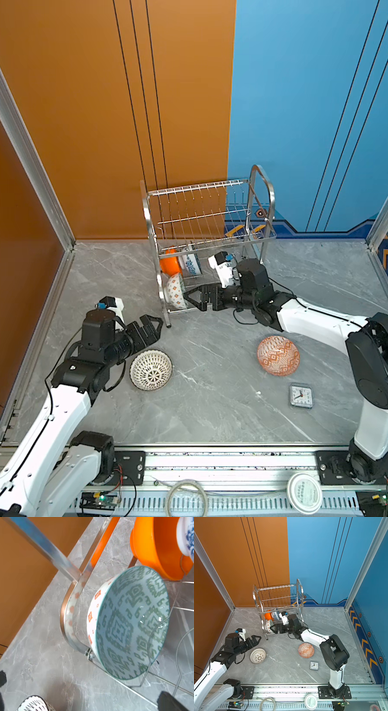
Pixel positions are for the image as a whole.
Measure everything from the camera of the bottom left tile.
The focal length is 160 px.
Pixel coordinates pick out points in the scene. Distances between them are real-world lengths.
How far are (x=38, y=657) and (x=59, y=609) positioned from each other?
137mm

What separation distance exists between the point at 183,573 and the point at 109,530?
11.4cm

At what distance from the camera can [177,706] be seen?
83 millimetres

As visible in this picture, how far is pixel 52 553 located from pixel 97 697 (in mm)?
231

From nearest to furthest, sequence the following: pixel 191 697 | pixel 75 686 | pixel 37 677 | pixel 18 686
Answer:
1. pixel 191 697
2. pixel 75 686
3. pixel 37 677
4. pixel 18 686

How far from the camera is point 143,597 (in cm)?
21.8

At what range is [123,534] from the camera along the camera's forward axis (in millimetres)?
422

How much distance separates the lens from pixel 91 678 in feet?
0.972

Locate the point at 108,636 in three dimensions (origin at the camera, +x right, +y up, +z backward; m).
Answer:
(0.013, -0.028, -0.215)

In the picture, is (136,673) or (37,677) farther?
(37,677)

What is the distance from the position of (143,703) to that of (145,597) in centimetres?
14.3

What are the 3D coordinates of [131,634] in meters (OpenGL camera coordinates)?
(0.047, -0.027, -0.230)

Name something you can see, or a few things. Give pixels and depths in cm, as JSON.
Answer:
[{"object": "green-patterned bowl", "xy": [130, 623], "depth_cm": 23.2}, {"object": "orange bowl", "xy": [152, 529], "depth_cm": 17.0}]

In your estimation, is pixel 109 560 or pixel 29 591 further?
pixel 29 591

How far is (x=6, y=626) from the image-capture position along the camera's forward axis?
561 mm

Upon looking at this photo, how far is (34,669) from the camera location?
0.397 m

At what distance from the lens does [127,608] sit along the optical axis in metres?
0.227

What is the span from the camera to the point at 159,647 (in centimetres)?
21.3
